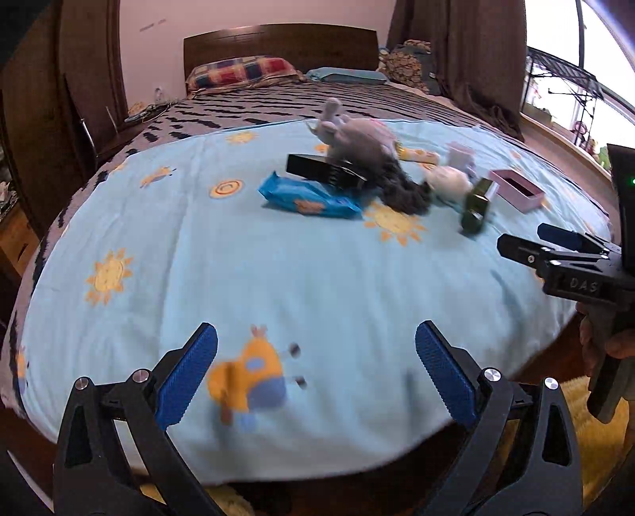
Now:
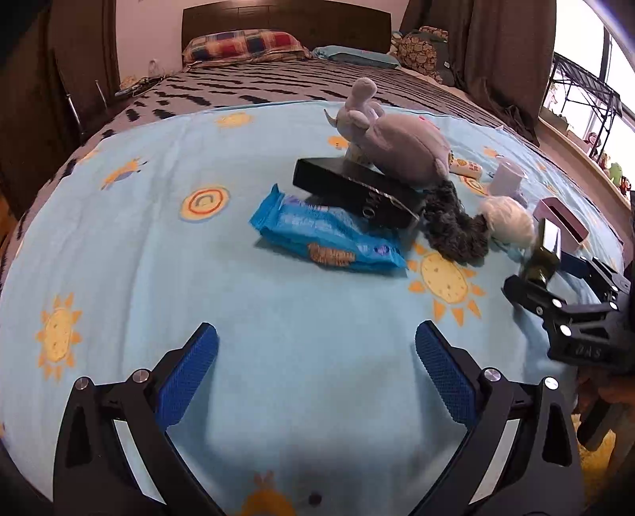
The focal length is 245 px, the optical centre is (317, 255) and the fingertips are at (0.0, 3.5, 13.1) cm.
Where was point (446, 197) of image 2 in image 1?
[390, 168]
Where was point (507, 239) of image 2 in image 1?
[449, 197]
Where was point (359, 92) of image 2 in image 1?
[329, 108]
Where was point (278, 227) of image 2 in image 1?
[275, 191]
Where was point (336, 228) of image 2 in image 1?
[313, 191]
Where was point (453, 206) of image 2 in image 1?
[397, 175]
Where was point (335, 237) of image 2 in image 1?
[311, 195]
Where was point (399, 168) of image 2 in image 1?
[358, 156]
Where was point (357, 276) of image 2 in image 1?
[328, 219]
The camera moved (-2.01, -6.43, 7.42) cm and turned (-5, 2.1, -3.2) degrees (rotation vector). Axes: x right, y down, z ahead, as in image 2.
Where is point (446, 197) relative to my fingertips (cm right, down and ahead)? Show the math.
Match in image 1: (390, 168)
Lens distortion: too large to triangulate
Estimated depth: about 15.9 cm
Right of the camera: about 9.5 cm
Down from the camera: about -4.3 cm
Offset = (right, down, depth) - fingertips = (9.5, -4.3, 15.9) - (0.0, 3.5, 13.1) = (9.5, -7.8, 2.8) cm
Between the fingers? no
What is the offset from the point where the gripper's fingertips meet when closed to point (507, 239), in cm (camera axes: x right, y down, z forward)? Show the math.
Match in image 1: (449, 197)
Lens distortion: too large to triangulate
Estimated depth: about 16.1 cm
Right of the camera: about 16.0 cm
Down from the camera: about -1.4 cm
Offset = (right, down, depth) - fingertips = (16.0, -1.4, 16.1) - (0.0, 3.5, 13.1) = (16.0, -4.9, 3.0) cm
Between the fingers? no
